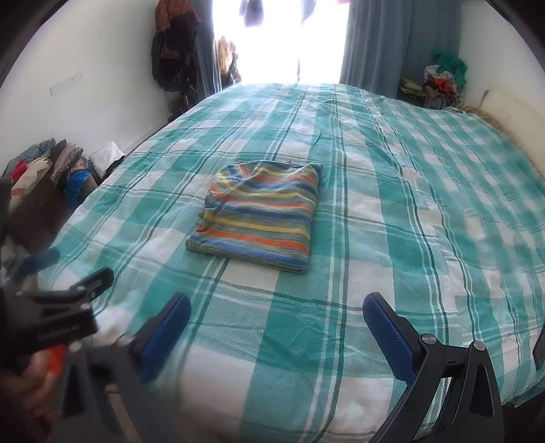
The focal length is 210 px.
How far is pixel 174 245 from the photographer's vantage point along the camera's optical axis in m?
0.321

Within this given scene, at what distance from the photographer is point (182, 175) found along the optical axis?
457mm

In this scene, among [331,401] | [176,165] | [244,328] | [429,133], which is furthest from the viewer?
[429,133]

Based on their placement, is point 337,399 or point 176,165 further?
point 176,165

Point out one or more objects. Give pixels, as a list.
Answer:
- white headboard (511, 116)

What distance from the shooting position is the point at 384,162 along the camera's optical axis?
1.629 feet

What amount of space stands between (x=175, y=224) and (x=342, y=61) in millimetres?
2362

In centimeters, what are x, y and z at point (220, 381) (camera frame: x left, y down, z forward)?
(5.7, 15.7, 17.9)

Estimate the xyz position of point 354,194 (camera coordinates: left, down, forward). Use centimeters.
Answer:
(-16.1, -8.0, 39.6)

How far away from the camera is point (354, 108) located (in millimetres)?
820

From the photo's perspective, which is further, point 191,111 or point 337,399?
point 191,111

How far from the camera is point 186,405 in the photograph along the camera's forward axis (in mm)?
166

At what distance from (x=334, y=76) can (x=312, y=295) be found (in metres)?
2.571

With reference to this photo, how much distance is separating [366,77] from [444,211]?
6.470ft

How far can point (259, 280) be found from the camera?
10.70 inches

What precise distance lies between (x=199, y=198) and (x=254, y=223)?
15.5 cm

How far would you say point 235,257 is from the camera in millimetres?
294

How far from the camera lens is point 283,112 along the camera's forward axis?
71.9 centimetres
